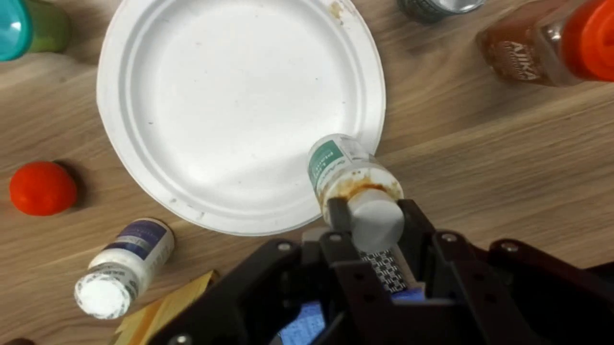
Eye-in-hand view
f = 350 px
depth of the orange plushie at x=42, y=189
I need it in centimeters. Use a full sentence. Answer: The camera sees the orange plushie at x=42, y=189 at a depth of 27.1 centimeters.
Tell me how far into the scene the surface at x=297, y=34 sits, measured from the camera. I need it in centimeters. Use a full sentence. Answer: Seen from the camera, the surface at x=297, y=34 lies at a depth of 27.0 centimeters.
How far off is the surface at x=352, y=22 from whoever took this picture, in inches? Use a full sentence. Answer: The camera sees the surface at x=352, y=22 at a depth of 9.9 inches.
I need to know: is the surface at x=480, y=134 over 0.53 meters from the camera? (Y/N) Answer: N
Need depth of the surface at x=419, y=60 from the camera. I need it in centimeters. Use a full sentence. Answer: Along the camera's viewing axis, the surface at x=419, y=60 is 27.8 centimeters out.
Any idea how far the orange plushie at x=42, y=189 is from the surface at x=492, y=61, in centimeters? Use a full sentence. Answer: The Euclidean distance from the orange plushie at x=42, y=189 to the surface at x=492, y=61 measures 35.8 centimeters.
